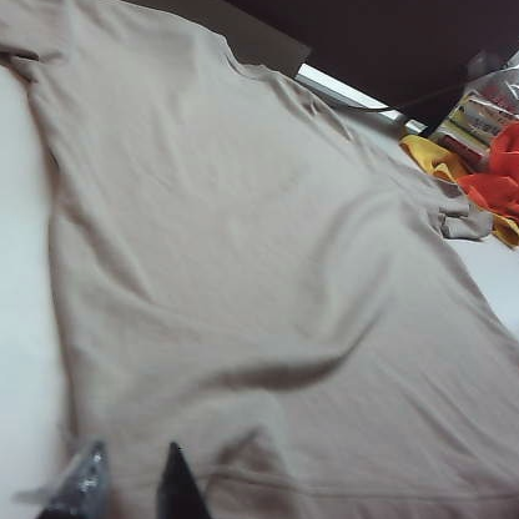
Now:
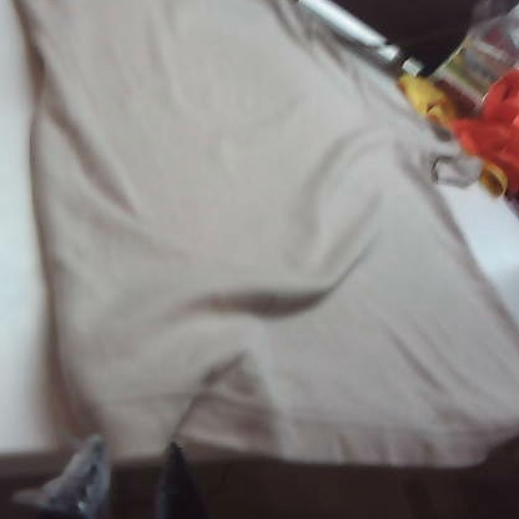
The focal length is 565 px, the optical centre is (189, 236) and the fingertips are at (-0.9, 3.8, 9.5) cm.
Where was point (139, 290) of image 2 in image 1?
[152, 373]
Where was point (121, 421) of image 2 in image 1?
[139, 505]
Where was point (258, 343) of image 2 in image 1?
[272, 418]
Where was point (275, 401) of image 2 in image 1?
[292, 476]
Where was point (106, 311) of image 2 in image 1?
[122, 396]
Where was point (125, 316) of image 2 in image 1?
[140, 399]
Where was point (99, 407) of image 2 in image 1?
[117, 492]
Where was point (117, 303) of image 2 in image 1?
[133, 388]
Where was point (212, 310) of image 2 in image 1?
[224, 387]
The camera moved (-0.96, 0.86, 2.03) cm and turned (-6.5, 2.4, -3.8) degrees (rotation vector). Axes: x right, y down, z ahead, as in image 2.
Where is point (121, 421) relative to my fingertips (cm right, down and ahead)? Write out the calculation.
Match in image 1: (139, 505)
Lens distortion: small
With the camera's turn undone = (139, 505) rotated by (6.5, -2.4, 3.8) degrees = (103, 427)
Parallax in x = 103 - 121 = -18 px
Pixels from centre = 103 - 189 = -86 px
Depth = (focal length * move right - pixels from centre * move ahead) / parallax = (565 * (-0.96) - (-86) * 2.03) / (-18) = (-542.4 - (-174.58)) / (-18) = -367.82 / (-18) = 20.4 cm
Right of the camera = (x - centre x) * depth / focal length = (121 - 189) * 20.4 / 565 = -2.5 cm
Down from the camera = (y - centre y) * depth / focal length = (421 - 236) * 20.4 / 565 = 6.7 cm
From the fingertips = (right, down, depth) - fingertips = (-2.5, 6.7, 20.4) - (-0.9, 3.8, 9.5) = (-1.6, 2.9, 10.9) cm
If I closed now, would that point be between the fingertips? no
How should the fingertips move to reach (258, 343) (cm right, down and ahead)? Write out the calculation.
Match in image 1: (272, 418)
Lens distortion: small
With the camera's turn undone = (272, 418) rotated by (6.5, -2.4, 3.8) degrees = (236, 353)
Parallax in x = 236 - 258 = -22 px
Pixels from centre = 236 - 189 = 47 px
Depth = (focal length * move right - pixels from centre * move ahead) / parallax = (565 * (-0.96) - 47 * 2.03) / (-22) = (-542.4 - 95.41) / (-22) = -637.81 / (-22) = 29.0 cm
Right of the camera = (x - centre x) * depth / focal length = (258 - 189) * 29.0 / 565 = 3.5 cm
Down from the camera = (y - centre y) * depth / focal length = (343 - 236) * 29.0 / 565 = 5.5 cm
From the fingertips = (right, down, depth) - fingertips = (3.5, 5.5, 29.0) - (-0.9, 3.8, 9.5) = (4.4, 1.7, 19.5) cm
If I closed now, would that point be between the fingertips? no
